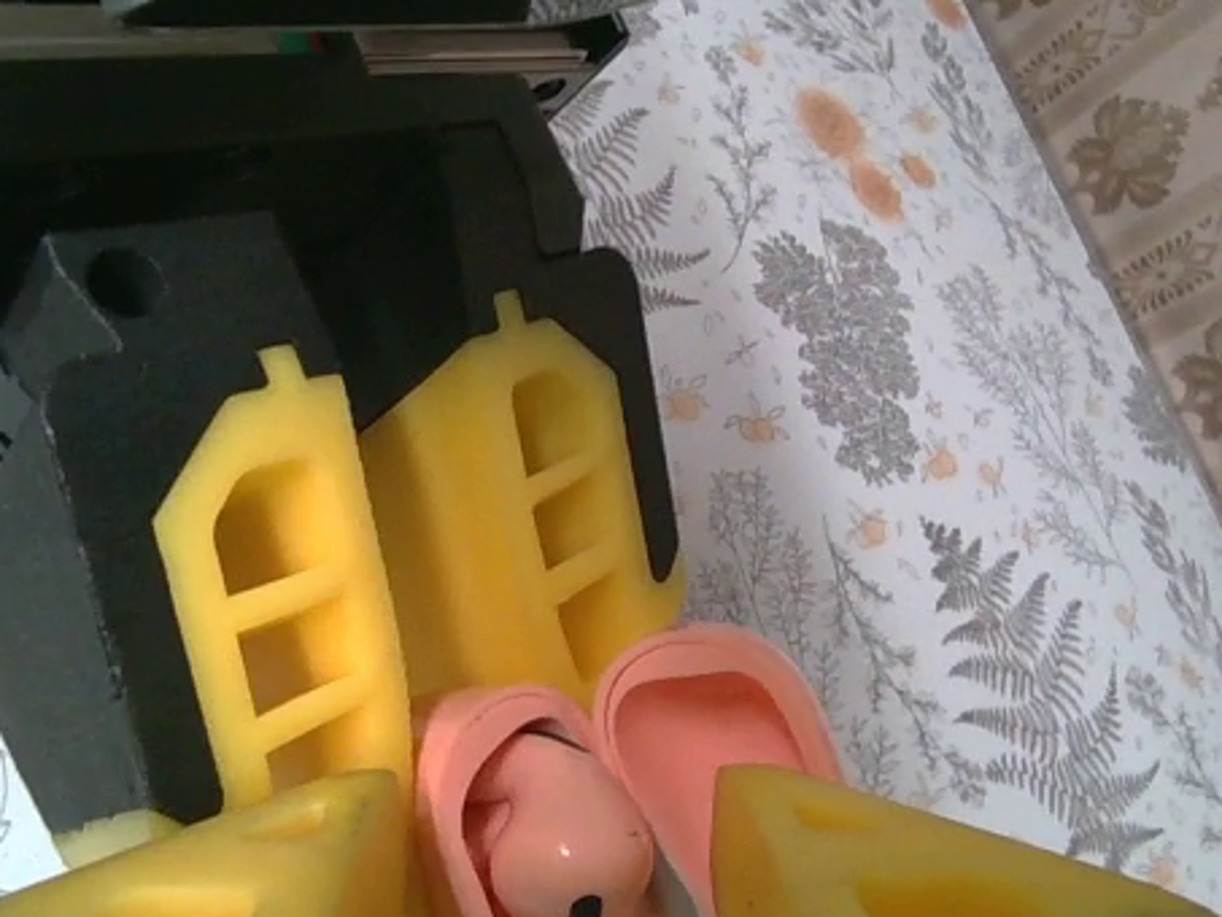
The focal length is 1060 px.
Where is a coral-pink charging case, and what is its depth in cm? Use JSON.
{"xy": [702, 699], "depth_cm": 10.3}
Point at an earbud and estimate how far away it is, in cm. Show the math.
Pixel: (557, 837)
Endpoints: (487, 884), (642, 822)
Span in the image = sqrt((642 - 487)^2 + (884 - 822)^2) = 167 px
Physical span ≈ 1.5 cm
Depth = focal length * physical span / span in the image = 1060 * 1.5 / 167 = 9.5 cm
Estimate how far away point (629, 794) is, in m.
0.10
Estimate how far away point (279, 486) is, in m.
0.09
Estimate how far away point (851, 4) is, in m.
0.57
